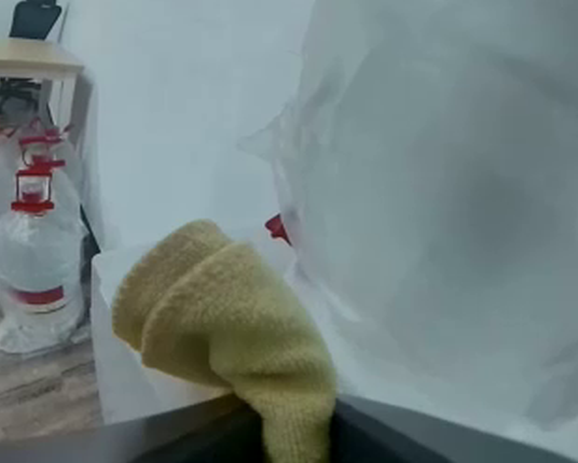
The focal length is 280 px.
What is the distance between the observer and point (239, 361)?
0.08 meters

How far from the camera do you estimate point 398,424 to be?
71 mm

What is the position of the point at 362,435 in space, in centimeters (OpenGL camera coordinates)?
(2.2, -6.0, -7.0)

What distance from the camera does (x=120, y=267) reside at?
0.15 meters

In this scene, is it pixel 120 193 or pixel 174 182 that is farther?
pixel 120 193

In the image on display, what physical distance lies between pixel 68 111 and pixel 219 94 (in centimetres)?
94.7

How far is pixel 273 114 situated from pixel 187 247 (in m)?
0.35

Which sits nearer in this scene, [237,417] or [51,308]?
[237,417]

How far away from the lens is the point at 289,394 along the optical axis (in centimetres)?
8.0

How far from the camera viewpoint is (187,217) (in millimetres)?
570

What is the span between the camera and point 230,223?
477 mm

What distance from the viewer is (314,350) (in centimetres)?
8.6

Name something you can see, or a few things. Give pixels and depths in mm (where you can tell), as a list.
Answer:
- water dispenser (133,363)
- yellow cloth (254,346): 82 mm

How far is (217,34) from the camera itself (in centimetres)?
48.1

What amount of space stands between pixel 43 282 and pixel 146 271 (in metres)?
0.85

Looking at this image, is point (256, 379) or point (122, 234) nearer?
point (256, 379)

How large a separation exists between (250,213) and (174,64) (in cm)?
43.2

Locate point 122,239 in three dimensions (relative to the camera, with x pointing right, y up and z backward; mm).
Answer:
(-539, -20, -843)
